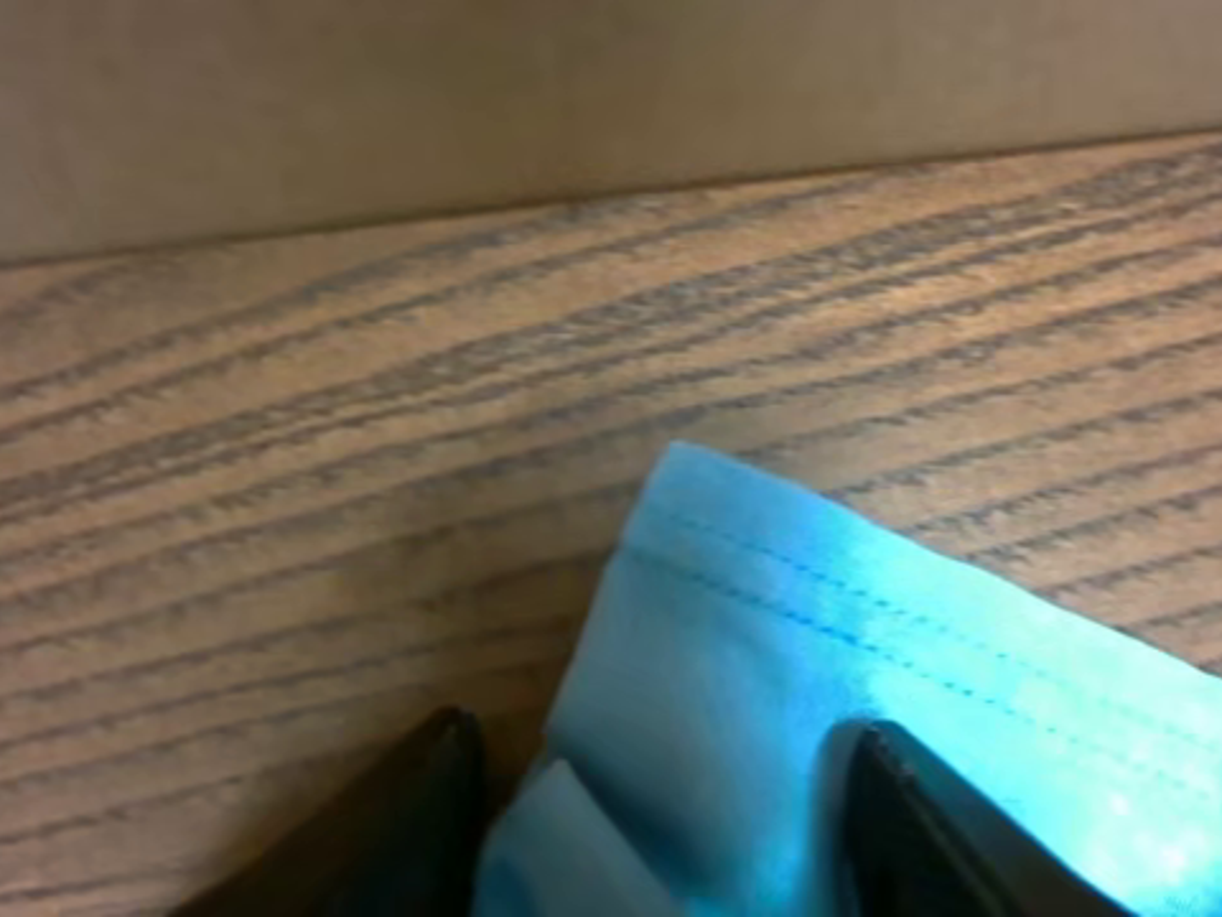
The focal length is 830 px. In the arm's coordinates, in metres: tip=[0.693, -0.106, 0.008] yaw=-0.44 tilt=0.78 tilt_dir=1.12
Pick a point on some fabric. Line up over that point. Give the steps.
Fabric: at (785, 625)
Going straight down, the gripper lands at: (664, 752)
Offset right in the picture ≈ 0.014 m
Offset up in the picture ≈ 0.015 m
Picture right, in the arm's axes = (cos(yaw), sin(yaw)) = (cos(-0.44), sin(-0.44)) = (0.905, -0.426)
Picture up, in the arm's axes = (-sin(yaw), cos(yaw)) = (0.426, 0.905)
Move = offset right · picture right + offset up · picture up = 0.014 · (0.905, -0.426) + 0.015 · (0.426, 0.905) = (0.019, 0.008) m
Goal = tip + move = (0.693, -0.106) + (0.019, 0.008) = (0.712, -0.098) m
Distance to move = √(0.019² + 0.008²) = 0.021 m
Lined up already (within 0.02 m)? 0.021 ≥ 0.02, so no
